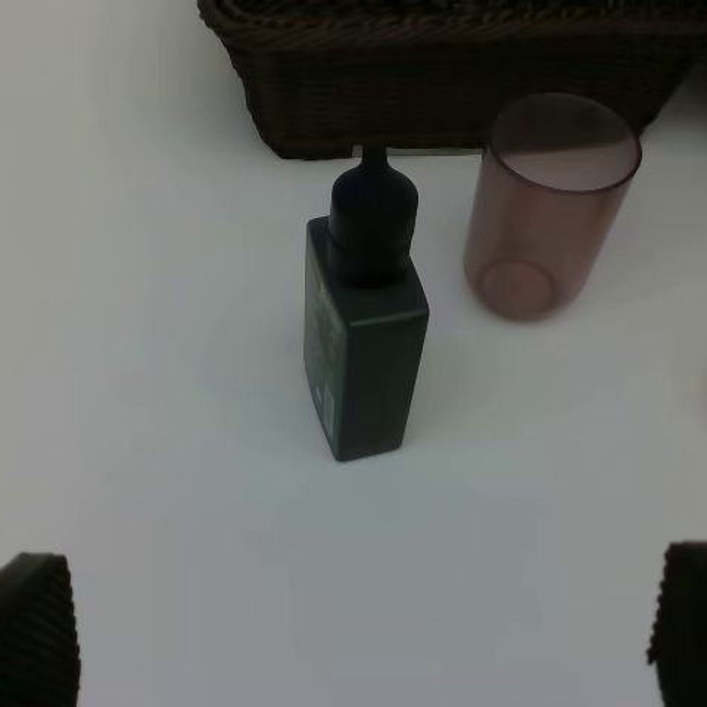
Would the claim 'the pump bottle seen at column 367, row 332 sits to the left of the cup from the camera's view' be accurate? -> yes
Which side of the pump bottle seen at column 367, row 332 needs a block so the cup can't slide sideways into it, left or right, from the camera's view? -> right
If you slide a card upward over the picture from the bottom, which of the pump bottle seen at column 367, row 332 or the cup disappears sooner? -> the pump bottle
